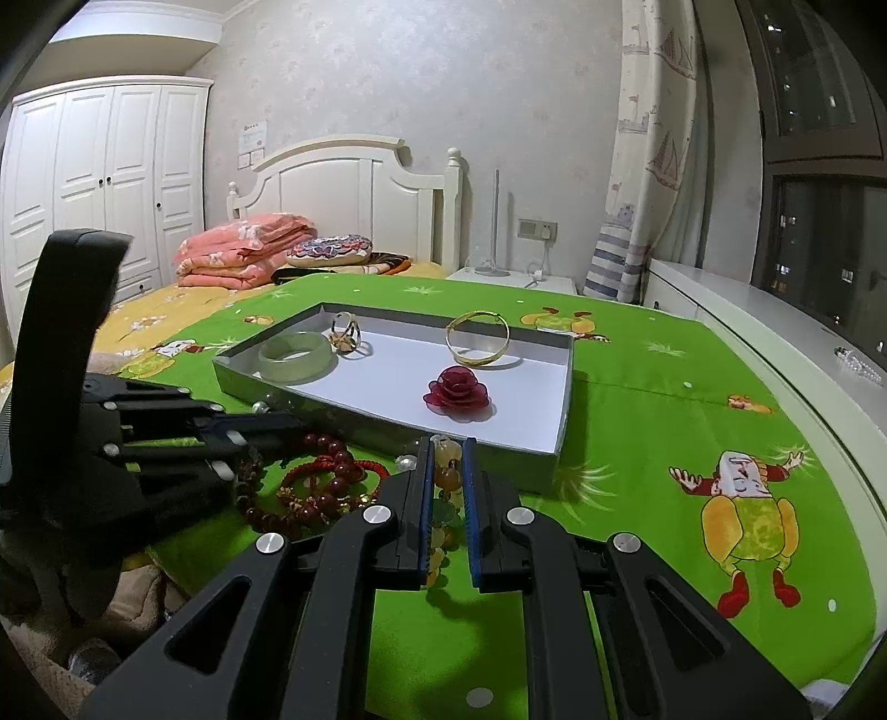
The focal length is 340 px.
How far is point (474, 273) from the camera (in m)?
1.441
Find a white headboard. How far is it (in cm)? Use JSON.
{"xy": [349, 183], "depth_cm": 150.8}
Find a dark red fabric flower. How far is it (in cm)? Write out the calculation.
Pixel: (457, 391)
Opposite edges: (429, 385), (486, 391)
Size in the image = √((486 - 429)² + (391 - 385)²) = 57 px
Actual size ≈ 4.3 cm
Depth = focal length · actual size / size in the image = 340 · 4.3 / 57 = 25.6 cm
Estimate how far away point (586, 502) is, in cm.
17.5
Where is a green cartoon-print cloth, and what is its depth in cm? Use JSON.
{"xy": [651, 409], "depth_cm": 25.6}
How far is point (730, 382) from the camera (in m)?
0.292
